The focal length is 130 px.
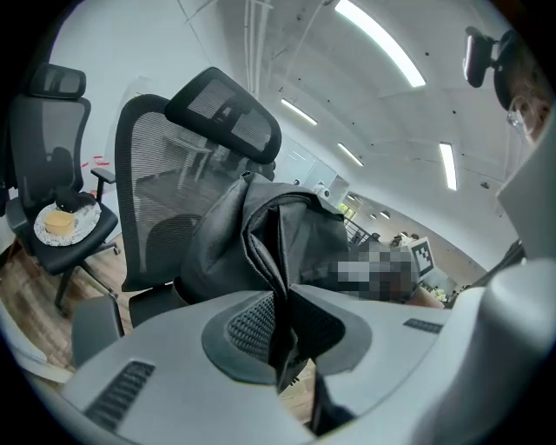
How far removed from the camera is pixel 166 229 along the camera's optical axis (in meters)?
0.303

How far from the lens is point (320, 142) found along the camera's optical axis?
4337mm

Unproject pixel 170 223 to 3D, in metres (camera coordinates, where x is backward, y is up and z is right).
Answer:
(-0.310, -0.005, -0.309)

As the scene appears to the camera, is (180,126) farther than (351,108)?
No

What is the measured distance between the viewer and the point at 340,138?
161.08 inches

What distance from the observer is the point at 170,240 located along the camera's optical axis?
1.067 ft

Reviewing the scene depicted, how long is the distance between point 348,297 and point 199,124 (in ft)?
1.406

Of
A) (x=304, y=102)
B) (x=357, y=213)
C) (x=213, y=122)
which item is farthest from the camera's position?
(x=357, y=213)

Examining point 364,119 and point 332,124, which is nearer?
point 364,119

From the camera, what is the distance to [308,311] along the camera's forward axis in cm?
7.4

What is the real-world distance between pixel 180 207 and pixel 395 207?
16.785 ft

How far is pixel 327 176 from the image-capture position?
15.989ft

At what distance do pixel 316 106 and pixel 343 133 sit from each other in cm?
137.7

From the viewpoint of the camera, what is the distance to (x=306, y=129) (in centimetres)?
408.6

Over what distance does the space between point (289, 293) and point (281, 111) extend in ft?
17.549

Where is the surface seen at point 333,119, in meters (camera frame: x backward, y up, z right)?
(-3.474, 3.354, 1.744)

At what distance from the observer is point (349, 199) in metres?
5.352

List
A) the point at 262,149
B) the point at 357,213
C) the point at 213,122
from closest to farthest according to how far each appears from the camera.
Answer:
the point at 213,122, the point at 262,149, the point at 357,213

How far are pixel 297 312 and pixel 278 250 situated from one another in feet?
0.165

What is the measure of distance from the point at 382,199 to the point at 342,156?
2228 millimetres

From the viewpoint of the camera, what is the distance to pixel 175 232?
333 mm

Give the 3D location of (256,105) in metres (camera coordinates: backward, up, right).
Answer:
(-0.328, 0.365, -0.072)

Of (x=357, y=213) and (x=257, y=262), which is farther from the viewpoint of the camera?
(x=357, y=213)
